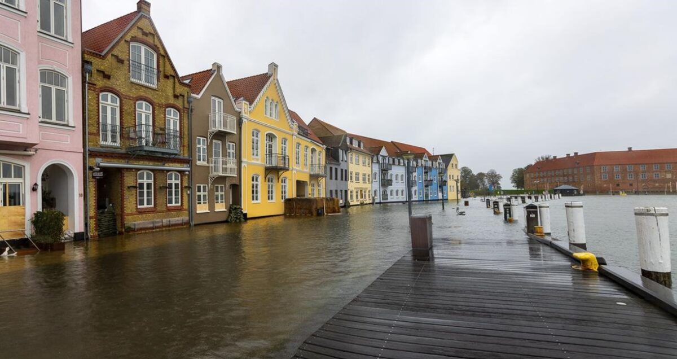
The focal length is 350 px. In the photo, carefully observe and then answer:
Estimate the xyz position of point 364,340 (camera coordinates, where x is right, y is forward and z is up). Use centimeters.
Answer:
(27, 372, -172)

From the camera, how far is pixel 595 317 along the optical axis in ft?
13.6

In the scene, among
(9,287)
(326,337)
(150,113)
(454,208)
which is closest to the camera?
(326,337)

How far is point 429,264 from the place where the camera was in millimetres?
7516

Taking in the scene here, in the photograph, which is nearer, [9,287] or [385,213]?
[9,287]

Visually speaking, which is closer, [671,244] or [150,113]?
[671,244]

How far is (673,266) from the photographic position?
8766 mm

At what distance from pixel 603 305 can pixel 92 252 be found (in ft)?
44.5

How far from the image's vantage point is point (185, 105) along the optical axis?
2075 centimetres

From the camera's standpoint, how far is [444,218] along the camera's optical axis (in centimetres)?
2548

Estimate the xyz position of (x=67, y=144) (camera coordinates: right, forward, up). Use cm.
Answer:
(-1118, 1436, 143)

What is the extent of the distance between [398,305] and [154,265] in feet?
22.8

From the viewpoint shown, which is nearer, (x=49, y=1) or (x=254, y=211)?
(x=49, y=1)

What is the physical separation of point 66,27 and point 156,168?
23.5 ft

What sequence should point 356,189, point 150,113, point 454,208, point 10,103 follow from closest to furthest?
point 10,103
point 150,113
point 454,208
point 356,189

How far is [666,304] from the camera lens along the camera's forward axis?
4203 millimetres

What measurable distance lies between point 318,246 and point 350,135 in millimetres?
48768

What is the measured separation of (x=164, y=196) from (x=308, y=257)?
507 inches

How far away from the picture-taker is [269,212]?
93.6ft

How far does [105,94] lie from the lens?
16312mm

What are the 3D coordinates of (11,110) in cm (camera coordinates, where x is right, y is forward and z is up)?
(-1117, 1185, 234)

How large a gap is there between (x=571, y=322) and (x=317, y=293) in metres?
3.69

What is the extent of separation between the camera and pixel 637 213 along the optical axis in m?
5.95
